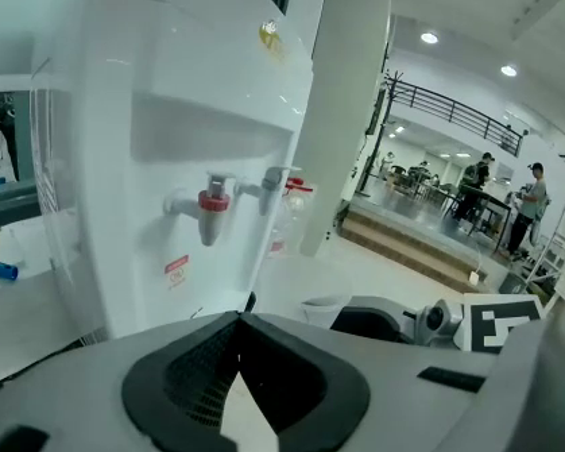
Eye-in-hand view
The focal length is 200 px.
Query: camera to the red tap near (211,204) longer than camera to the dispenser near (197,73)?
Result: yes
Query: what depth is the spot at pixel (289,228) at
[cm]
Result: 107.7 centimeters
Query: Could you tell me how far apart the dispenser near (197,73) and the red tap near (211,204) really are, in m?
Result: 0.089 meters
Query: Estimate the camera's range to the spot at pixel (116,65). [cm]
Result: 5.3 centimeters
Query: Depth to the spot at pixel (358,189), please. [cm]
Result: 301.8 centimeters
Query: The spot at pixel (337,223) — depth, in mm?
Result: 2149 millimeters
